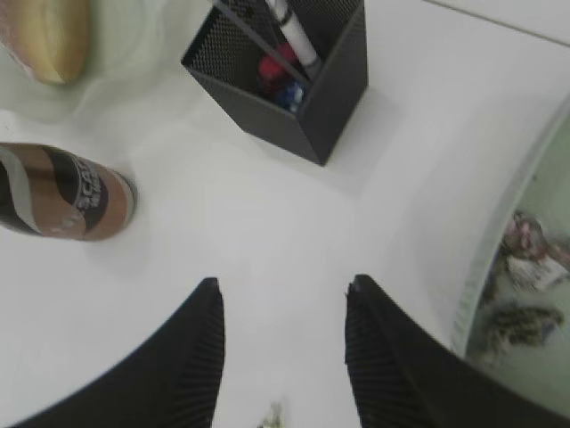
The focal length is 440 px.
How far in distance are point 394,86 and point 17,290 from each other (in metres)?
0.328

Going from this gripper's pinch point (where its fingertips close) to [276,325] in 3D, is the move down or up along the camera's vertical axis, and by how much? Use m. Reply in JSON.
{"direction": "down", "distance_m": 0.062}

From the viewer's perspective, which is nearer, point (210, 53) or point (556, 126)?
point (210, 53)

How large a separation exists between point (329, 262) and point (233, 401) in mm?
113

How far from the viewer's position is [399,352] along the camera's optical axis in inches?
3.15

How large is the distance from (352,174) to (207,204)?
10.8cm

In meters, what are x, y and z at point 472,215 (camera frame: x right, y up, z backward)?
(0.121, -0.012, -0.286)

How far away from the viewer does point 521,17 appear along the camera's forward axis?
30.3 centimetres

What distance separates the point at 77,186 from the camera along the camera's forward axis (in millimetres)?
271

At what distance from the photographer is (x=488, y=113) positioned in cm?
29.6

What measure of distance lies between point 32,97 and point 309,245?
241 millimetres

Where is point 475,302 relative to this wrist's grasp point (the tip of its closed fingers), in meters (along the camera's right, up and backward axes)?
(0.084, -0.021, -0.073)

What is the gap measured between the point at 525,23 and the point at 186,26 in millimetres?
252

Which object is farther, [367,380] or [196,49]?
[196,49]

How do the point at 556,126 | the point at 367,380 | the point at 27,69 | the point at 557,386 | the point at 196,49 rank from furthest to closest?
the point at 27,69, the point at 556,126, the point at 557,386, the point at 196,49, the point at 367,380

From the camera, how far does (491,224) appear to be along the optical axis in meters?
0.284

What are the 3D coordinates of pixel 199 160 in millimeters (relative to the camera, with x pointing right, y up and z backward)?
(-67, 28, -333)

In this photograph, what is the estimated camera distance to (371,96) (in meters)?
0.315

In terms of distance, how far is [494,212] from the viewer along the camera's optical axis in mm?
284

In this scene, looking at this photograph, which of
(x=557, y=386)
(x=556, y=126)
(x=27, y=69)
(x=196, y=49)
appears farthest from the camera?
(x=27, y=69)

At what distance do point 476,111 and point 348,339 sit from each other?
9.27 inches

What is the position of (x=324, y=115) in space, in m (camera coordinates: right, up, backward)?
(0.021, 0.047, -0.249)

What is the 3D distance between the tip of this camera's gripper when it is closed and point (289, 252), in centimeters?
18.5

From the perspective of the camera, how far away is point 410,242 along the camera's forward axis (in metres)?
0.290

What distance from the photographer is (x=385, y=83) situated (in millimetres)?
315

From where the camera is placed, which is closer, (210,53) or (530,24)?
(210,53)

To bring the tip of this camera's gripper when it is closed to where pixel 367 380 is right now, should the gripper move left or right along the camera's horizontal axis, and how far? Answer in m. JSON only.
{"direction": "right", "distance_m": 0.019}
